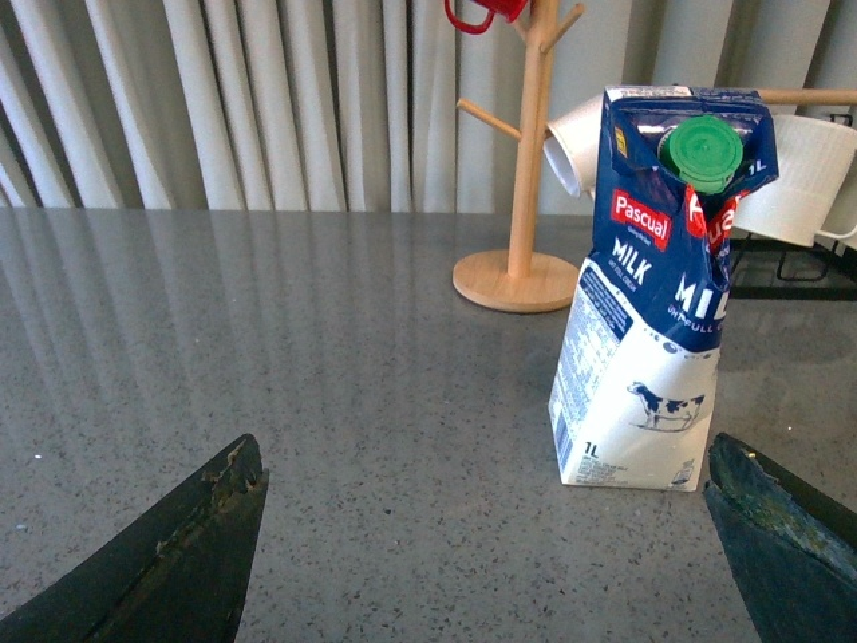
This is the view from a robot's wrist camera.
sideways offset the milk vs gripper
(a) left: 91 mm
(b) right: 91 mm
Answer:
b
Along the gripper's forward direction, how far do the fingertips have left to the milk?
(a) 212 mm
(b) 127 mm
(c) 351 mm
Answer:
b
